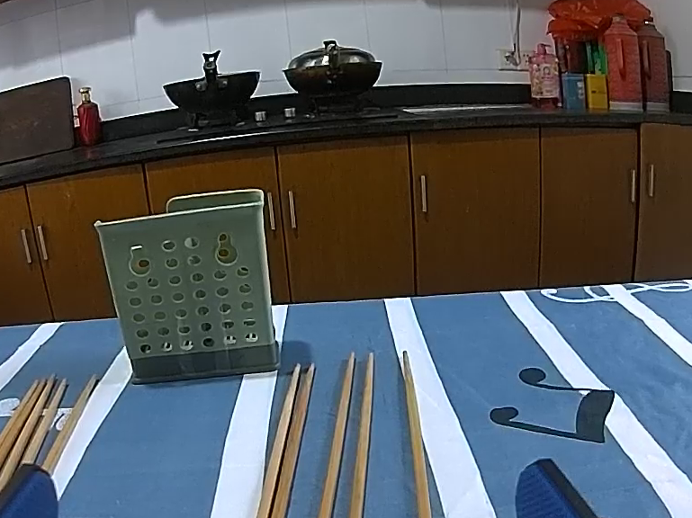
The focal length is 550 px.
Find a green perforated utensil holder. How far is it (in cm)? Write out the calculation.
Location: (193, 288)
Endpoints: (114, 304), (269, 279)
Size in the image = √((269 - 114)² + (304 - 279)²) = 157 px
Real size ≈ 12.9 cm
Distance from the camera = focal length · real size / size in the image = 550 · 12.9 / 157 = 45.2 cm
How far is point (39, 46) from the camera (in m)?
1.841
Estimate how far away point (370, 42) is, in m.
1.881
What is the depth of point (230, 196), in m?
0.460
